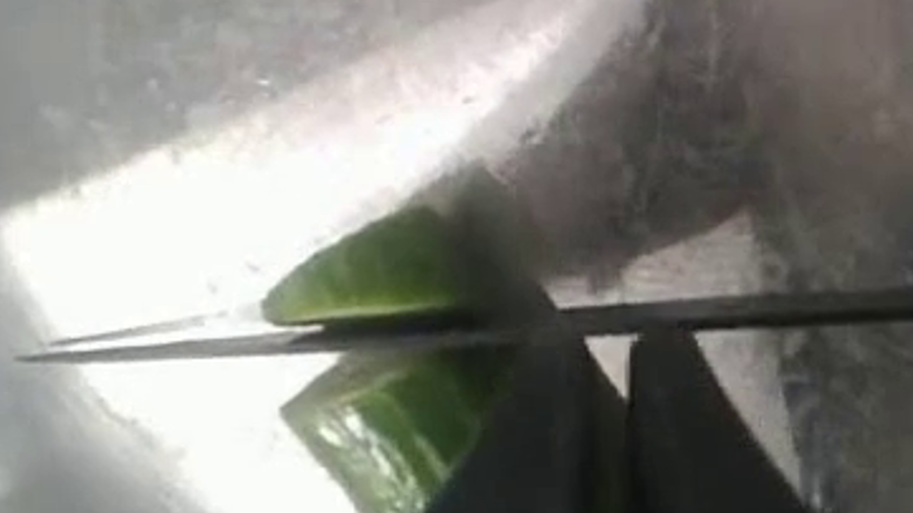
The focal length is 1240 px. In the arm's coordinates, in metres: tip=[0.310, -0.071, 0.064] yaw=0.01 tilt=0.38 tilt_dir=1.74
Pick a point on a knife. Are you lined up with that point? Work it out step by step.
Knife: at (800, 307)
Going straight down, the gripper lands at: (627, 335)
Offset right in the picture ≈ 0.023 m
Offset up in the picture ≈ 0.004 m
Picture right, in the arm's axes = (cos(yaw), sin(yaw)) = (cos(0.01), sin(0.01)) = (1.000, 0.010)
Picture up, in the arm's axes = (-sin(yaw), cos(yaw)) = (-0.010, 1.000)
Move = offset right × picture right + offset up × picture up = 0.023 × (1.000, 0.010) + 0.004 × (-0.010, 1.000) = (0.023, 0.004) m
Target = tip + move = (0.310, -0.071) + (0.023, 0.004) = (0.333, -0.067) m
Length of the move = √(0.023² + 0.004²) = 0.023 m
Lined up (within 0.02 m)? 0.023 ≥ 0.02, so no
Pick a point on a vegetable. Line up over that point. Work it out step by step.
Vegetable: at (373, 274)
Going straight down, the gripper lands at: (627, 335)
Offset right in the picture ≈ -0.027 m
Offset up in the picture ≈ 0.011 m
Picture right, in the arm's axes = (cos(yaw), sin(yaw)) = (cos(0.01), sin(0.01)) = (1.000, 0.010)
Picture up, in the arm's axes = (-sin(yaw), cos(yaw)) = (-0.010, 1.000)
Move = offset right × picture right + offset up × picture up = -0.027 × (1.000, 0.010) + 0.011 × (-0.010, 1.000) = (-0.027, 0.011) m
Target = tip + move = (0.310, -0.071) + (-0.027, 0.011) = (0.283, -0.060) m
Length of the move = √((-0.027)² + 0.011²) = 0.029 m
Already lined up (within 0.02 m)? 0.029 ≥ 0.02, so no
